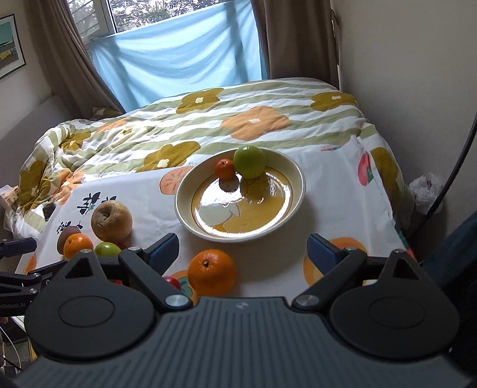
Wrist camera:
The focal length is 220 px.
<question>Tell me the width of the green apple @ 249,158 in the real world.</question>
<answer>2.0 inches</answer>
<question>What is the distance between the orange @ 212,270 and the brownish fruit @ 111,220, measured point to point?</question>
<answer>7.3 inches</answer>
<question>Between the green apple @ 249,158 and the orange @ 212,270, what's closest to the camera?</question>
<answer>The orange</answer>
